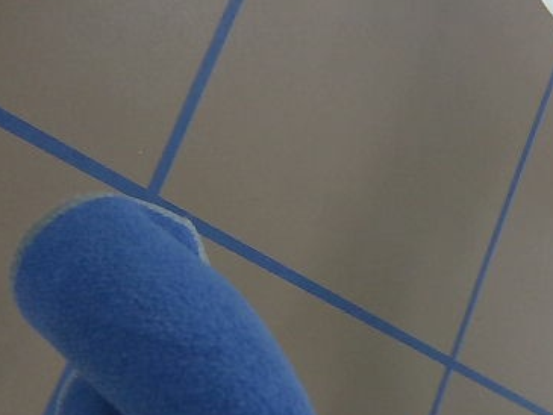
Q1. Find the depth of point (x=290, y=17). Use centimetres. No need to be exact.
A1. 54 centimetres

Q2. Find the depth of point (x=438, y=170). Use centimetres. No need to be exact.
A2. 65 centimetres

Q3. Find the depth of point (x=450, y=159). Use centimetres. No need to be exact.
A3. 66 centimetres

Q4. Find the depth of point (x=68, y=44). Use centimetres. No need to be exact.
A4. 44 centimetres

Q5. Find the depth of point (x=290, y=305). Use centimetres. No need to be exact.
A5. 55 centimetres

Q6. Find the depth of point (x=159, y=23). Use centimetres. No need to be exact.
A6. 48 centimetres

